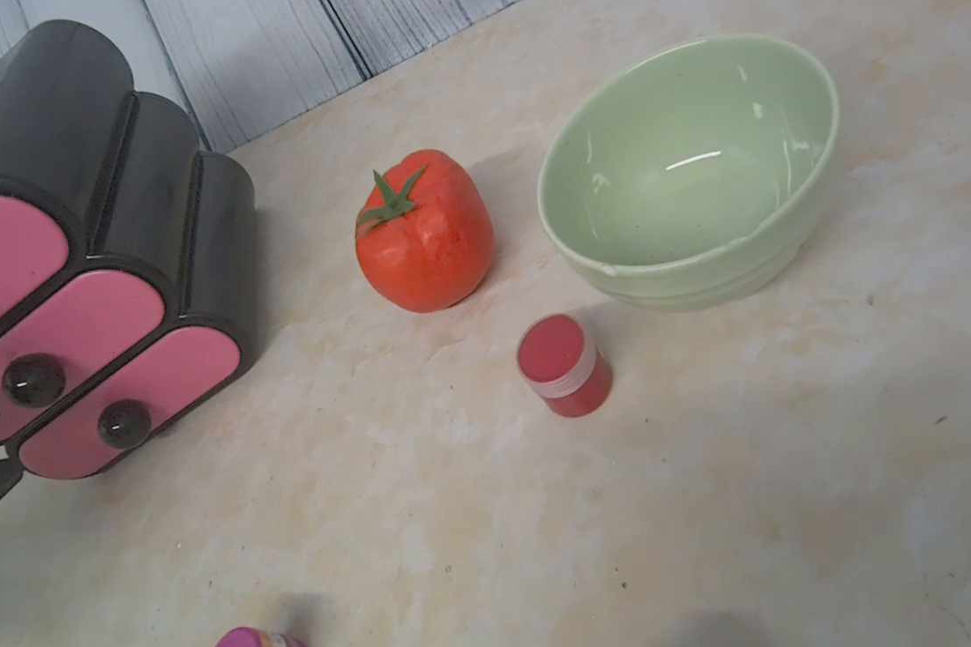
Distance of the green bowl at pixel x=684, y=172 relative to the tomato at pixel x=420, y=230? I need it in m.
about 0.129 m
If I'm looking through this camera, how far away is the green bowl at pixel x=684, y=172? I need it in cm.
about 27.6 cm
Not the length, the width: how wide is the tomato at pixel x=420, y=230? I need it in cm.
about 6.9 cm
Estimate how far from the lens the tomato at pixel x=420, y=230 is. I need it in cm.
about 29.3 cm
